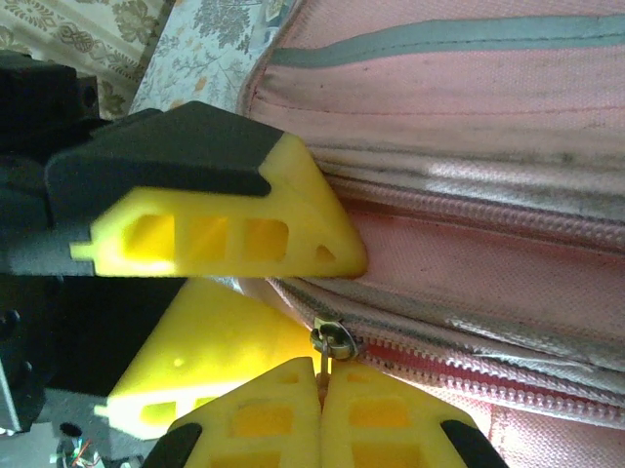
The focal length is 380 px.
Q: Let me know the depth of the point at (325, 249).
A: 95 mm.
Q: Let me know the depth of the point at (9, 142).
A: 75 mm.
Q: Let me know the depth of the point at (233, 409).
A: 68 mm.
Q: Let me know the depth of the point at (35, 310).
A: 91 mm.
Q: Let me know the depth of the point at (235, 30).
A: 447 mm.
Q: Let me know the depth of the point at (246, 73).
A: 412 mm.
